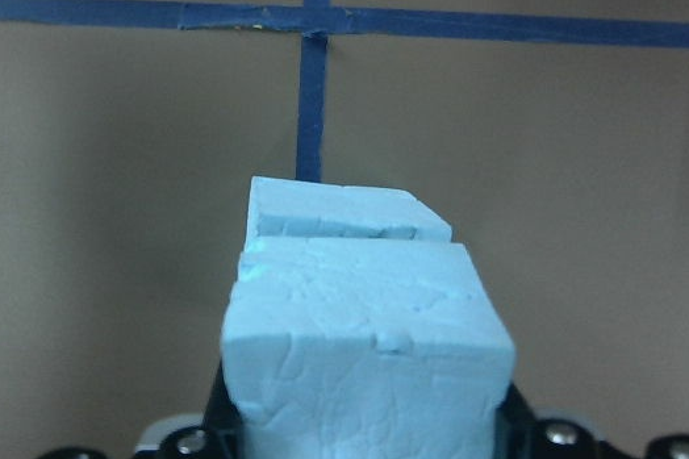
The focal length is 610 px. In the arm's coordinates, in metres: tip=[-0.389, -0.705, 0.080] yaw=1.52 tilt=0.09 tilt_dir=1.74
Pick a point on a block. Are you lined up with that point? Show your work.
Block: pixel (370, 347)
Going straight down, the gripper lands at: (354, 377)
Gap right in the image ≈ -0.002 m
Gap up in the image ≈ 0.024 m
Image right, in the arm's axes = (cos(yaw), sin(yaw)) = (cos(1.52), sin(1.52)) = (0.051, 0.999)
Image up, in the arm's axes = (-sin(yaw), cos(yaw)) = (-0.999, 0.051)
Move = gap right · image right + gap up · image up = -0.002 · (0.051, 0.999) + 0.024 · (-0.999, 0.051) = (-0.024, -0.001) m
New position = tip + move = (-0.389, -0.705) + (-0.024, -0.001) = (-0.413, -0.706) m
Distance to move = √((-0.024)² + (-0.001)²) = 0.024 m
Lined up (within 0.02 m)? 0.024 ≥ 0.02, so no
